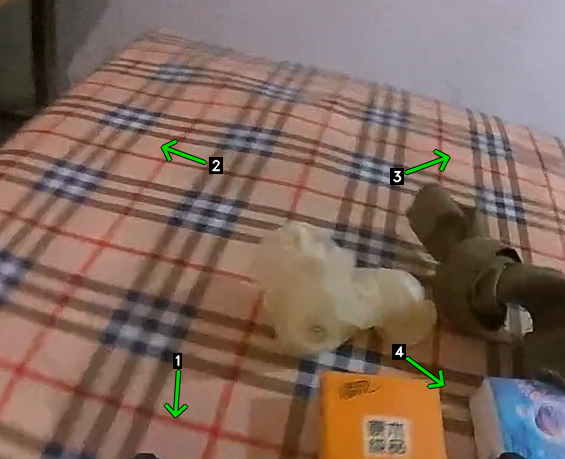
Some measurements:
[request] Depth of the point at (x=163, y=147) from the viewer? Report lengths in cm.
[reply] 42.1 cm
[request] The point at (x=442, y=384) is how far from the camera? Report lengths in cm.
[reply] 27.7 cm
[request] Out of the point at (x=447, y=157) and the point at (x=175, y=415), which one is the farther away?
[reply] the point at (x=447, y=157)
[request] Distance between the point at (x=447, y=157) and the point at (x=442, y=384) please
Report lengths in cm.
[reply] 24.2 cm
